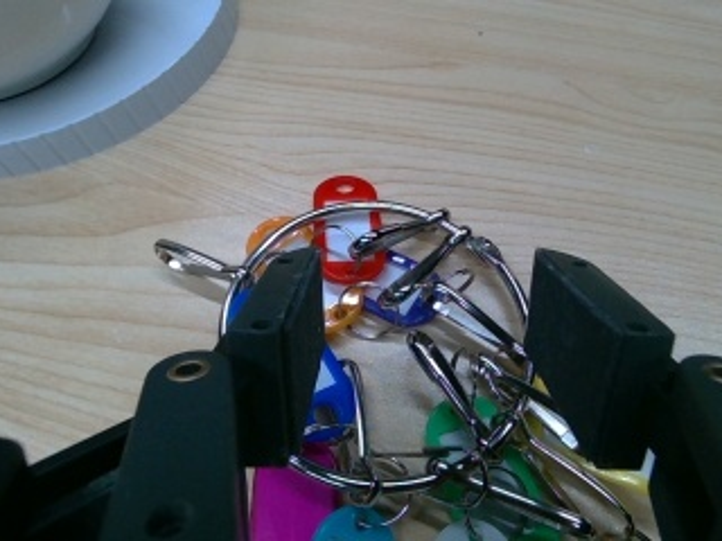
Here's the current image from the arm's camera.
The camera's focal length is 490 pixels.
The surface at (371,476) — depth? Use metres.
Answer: Maybe 0.120m.
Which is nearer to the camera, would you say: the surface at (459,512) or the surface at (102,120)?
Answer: Looks like the surface at (459,512).
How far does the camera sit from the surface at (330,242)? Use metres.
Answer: Roughly 0.156m.
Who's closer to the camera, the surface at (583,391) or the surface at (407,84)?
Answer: Closer: the surface at (583,391)
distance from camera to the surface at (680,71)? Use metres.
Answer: The depth is 0.189m.
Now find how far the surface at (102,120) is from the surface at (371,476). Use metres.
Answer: About 0.162m.
